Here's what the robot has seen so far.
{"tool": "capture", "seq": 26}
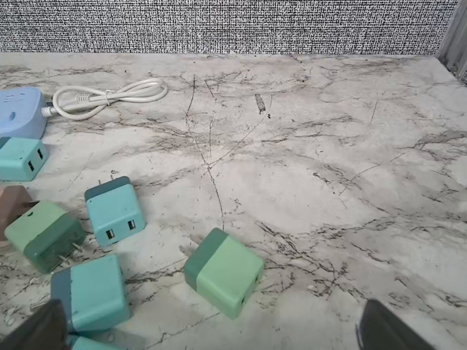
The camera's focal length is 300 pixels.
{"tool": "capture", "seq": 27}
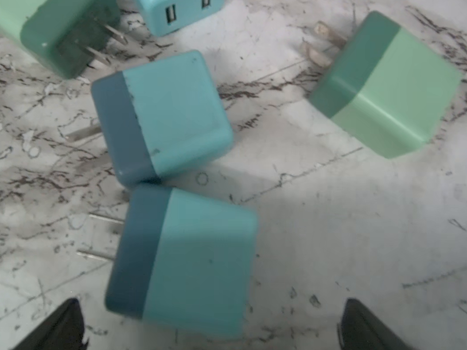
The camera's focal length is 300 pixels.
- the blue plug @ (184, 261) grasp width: 1.8 inches
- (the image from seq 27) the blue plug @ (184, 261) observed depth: 3.9 inches
